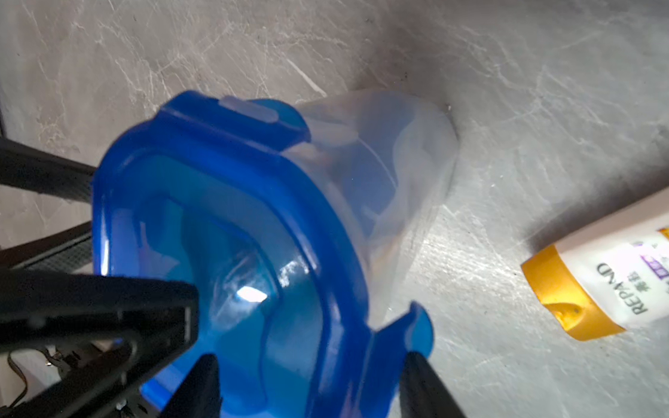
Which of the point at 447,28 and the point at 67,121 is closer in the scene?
the point at 447,28

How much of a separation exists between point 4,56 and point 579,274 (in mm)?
509

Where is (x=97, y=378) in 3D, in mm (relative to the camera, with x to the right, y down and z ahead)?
(-50, 33, 88)

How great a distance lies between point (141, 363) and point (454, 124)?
0.17 meters

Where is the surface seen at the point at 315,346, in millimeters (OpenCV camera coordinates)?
(-4, 27, 92)

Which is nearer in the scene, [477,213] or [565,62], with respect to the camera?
[565,62]

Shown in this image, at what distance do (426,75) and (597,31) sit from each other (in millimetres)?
72

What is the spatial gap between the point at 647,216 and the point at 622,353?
0.07m

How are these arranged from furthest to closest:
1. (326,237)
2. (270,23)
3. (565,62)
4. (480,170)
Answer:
(270,23) → (480,170) → (565,62) → (326,237)

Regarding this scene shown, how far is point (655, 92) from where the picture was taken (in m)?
0.16

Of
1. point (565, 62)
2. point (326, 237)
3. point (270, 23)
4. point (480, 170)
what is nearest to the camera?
point (326, 237)

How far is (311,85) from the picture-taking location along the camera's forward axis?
230mm

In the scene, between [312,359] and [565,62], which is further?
[565,62]

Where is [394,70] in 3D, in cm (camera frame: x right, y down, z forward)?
(3.1, -6.9, 20.6)

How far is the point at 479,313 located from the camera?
0.23 metres

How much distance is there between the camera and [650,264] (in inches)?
6.46

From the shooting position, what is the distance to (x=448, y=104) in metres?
0.20

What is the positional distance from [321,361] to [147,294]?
39 mm

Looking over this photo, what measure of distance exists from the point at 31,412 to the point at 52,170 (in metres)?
0.06

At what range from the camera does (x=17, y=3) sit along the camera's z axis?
0.34 meters

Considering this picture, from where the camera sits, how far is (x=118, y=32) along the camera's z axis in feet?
0.95

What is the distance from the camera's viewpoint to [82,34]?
0.31m

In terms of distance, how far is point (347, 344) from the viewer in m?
0.09
